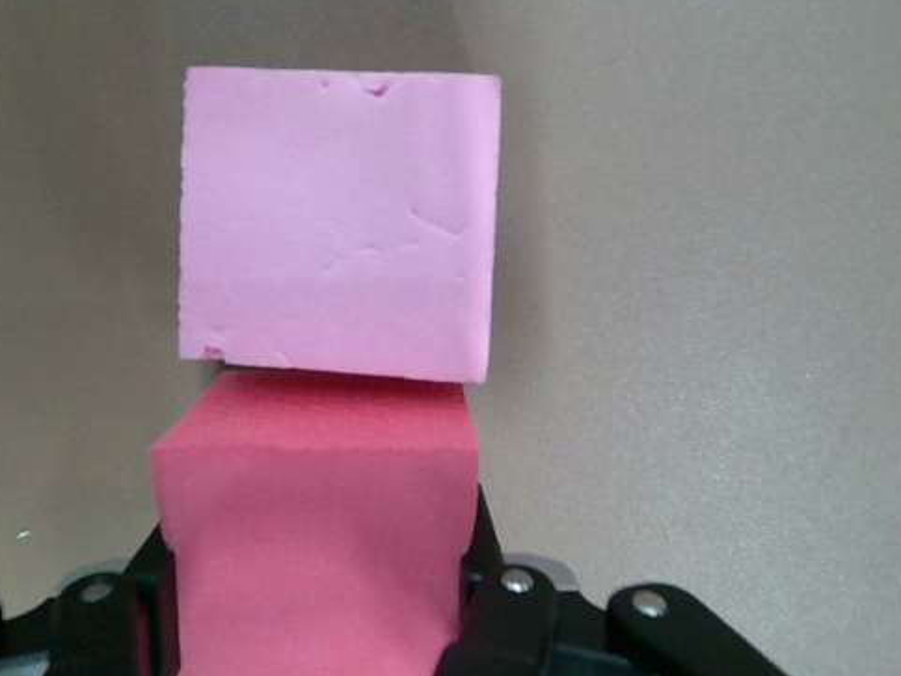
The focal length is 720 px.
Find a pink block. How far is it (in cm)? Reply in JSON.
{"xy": [339, 205], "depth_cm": 14.2}
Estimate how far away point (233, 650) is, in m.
0.13
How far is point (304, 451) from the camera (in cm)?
12.1
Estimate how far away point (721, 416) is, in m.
0.19
